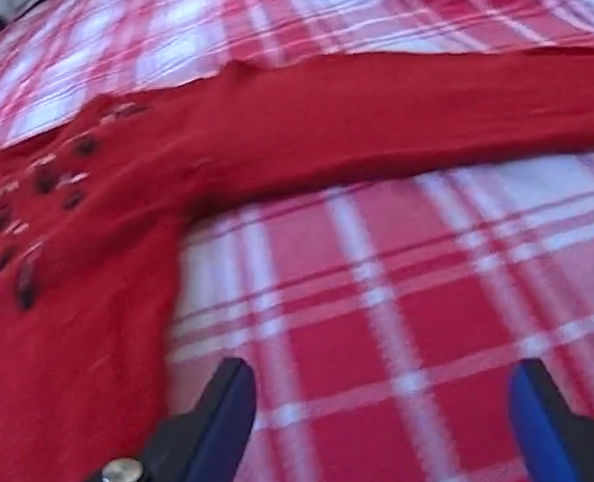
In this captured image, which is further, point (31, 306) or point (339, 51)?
point (339, 51)

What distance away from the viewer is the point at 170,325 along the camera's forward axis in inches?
9.17

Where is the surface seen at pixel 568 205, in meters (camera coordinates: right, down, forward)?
(0.116, -0.015, 0.206)

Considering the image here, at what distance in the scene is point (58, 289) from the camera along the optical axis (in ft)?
0.92

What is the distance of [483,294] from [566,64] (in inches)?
7.16

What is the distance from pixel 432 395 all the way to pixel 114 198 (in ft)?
0.69

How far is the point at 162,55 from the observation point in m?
0.52

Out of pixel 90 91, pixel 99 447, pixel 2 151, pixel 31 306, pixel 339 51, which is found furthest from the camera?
pixel 90 91

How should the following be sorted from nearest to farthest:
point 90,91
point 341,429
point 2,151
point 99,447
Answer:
point 341,429 < point 99,447 < point 2,151 < point 90,91

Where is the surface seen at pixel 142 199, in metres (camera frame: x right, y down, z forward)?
(-0.087, -0.022, 0.288)

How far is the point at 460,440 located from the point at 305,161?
16.7 cm

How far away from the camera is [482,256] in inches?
8.07

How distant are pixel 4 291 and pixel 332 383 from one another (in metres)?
0.23

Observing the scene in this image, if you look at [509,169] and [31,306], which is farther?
[31,306]

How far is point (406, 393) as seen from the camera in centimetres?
17.7

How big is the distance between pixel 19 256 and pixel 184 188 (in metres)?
0.13

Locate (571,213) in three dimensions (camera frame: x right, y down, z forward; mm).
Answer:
(115, -12, 202)

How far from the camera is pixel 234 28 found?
510mm

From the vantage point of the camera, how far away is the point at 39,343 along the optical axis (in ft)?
0.86

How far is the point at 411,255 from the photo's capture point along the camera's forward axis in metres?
0.22

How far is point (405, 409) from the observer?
0.17m

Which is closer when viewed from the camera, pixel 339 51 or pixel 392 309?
pixel 392 309

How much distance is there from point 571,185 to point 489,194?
38 millimetres
